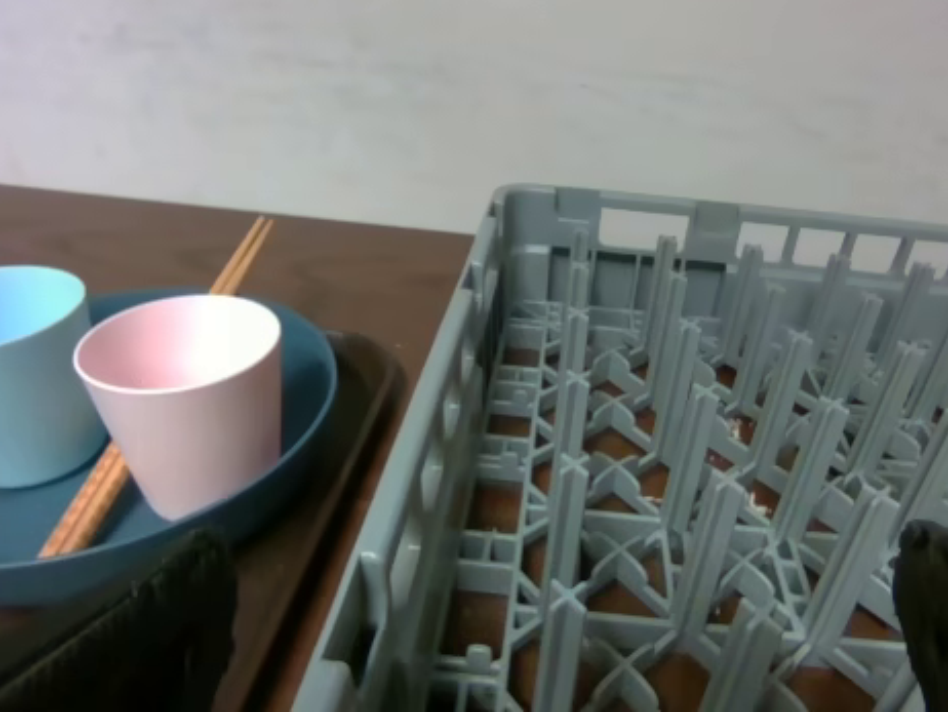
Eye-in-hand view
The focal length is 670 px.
Operator: Find the real distance, not the image one, between the plate at pixel (269, 477) and the rack at pixel (762, 466).
Robot: around 24.1 cm
Operator: How broad is the pink cup?
Robot: around 7.3 cm
Operator: What's the depth of the rack in this frame?
Robot: around 35.2 cm
Operator: Estimate how far from the lens the plate is.
Robot: around 27.7 cm
